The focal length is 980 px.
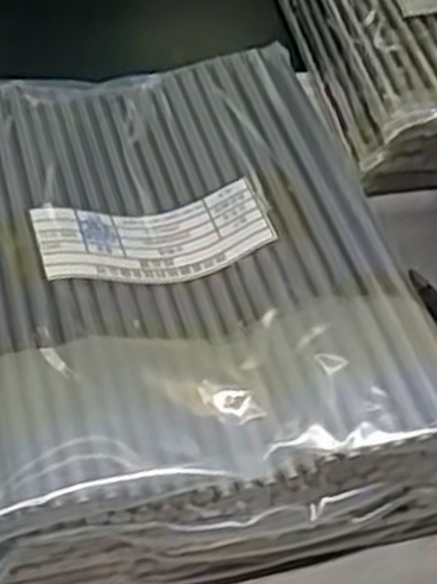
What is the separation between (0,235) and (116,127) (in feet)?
0.31

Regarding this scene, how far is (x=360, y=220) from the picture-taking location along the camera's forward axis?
1.335 ft

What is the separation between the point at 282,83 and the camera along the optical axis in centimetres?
46.9

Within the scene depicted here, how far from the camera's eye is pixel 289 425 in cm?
34.1

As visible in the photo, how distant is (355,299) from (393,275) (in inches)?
0.89

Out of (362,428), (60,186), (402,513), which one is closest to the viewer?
(362,428)

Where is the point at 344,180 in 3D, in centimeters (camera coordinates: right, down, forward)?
(5.4, -4.8, 42.6)

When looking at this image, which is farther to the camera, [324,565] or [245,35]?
[245,35]

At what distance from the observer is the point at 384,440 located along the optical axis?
0.33m

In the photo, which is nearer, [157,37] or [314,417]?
[314,417]

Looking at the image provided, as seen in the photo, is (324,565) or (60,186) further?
(60,186)

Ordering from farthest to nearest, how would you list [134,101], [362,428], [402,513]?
[134,101]
[402,513]
[362,428]

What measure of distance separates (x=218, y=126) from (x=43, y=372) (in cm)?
16.3

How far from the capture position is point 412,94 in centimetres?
49.5

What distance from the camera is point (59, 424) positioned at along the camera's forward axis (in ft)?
1.07

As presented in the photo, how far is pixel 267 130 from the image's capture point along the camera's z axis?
441 mm

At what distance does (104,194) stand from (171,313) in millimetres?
73

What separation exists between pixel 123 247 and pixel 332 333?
9.2 cm

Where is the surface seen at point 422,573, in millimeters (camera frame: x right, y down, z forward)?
(77, 107, 369)

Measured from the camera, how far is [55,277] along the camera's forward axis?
1.215 feet

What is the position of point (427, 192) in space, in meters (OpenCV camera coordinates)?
(0.110, -0.052, 0.525)

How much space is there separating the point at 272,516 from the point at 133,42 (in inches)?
26.25

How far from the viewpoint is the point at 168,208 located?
0.42 m
